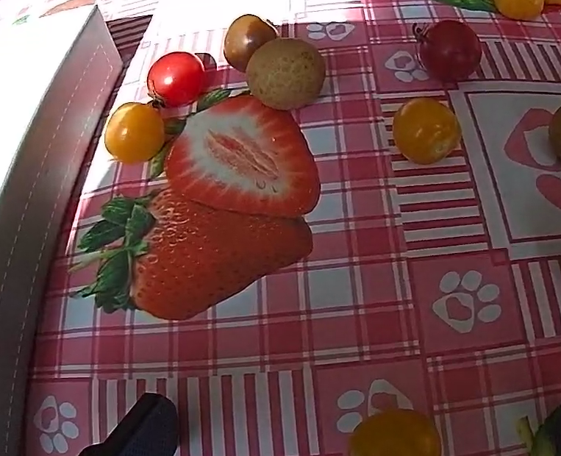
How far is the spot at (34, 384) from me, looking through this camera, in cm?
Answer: 12.8 centimetres
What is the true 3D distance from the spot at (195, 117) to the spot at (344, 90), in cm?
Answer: 5.6 centimetres
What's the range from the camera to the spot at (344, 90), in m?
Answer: 0.159 metres
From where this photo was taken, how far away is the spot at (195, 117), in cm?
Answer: 16.6 centimetres
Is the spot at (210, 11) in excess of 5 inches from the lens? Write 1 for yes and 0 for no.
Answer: 1
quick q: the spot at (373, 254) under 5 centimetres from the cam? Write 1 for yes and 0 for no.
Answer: 0
